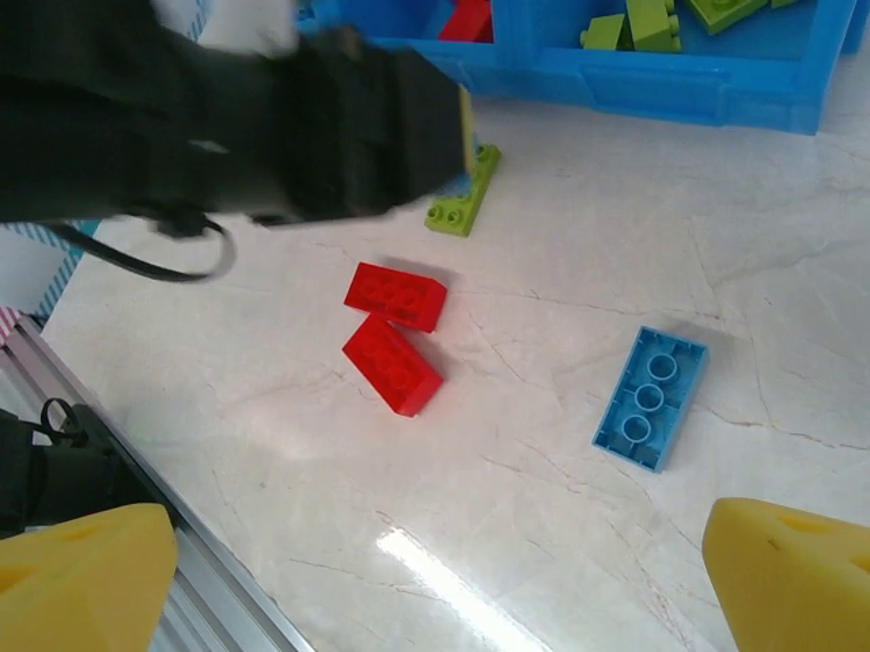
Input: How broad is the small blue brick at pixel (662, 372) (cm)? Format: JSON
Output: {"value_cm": 3.3}
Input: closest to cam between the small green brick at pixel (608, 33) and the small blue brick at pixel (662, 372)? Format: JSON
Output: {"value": "small blue brick"}
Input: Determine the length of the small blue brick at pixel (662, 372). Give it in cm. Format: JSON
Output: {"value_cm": 6.3}
